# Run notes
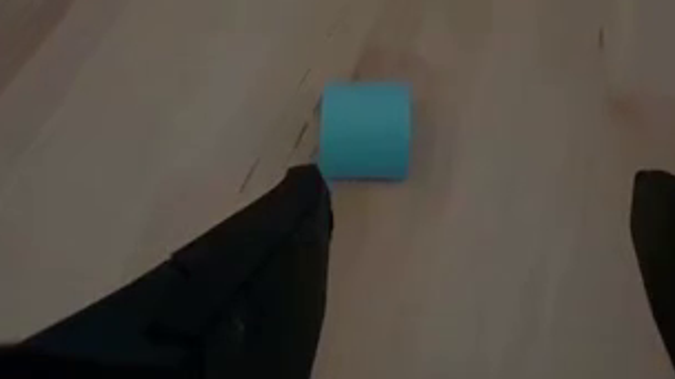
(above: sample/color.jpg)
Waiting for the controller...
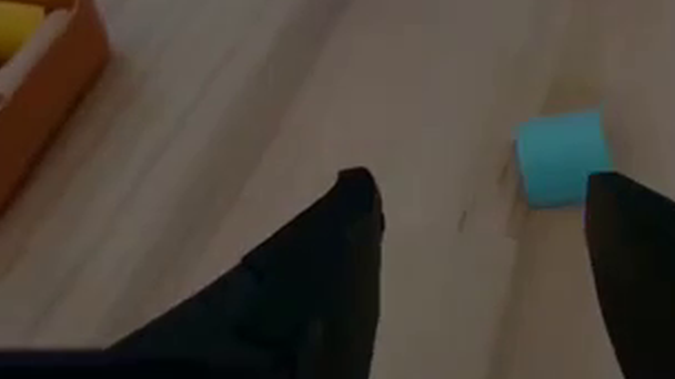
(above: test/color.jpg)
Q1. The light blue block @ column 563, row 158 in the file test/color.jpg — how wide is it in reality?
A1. 0.030 metres

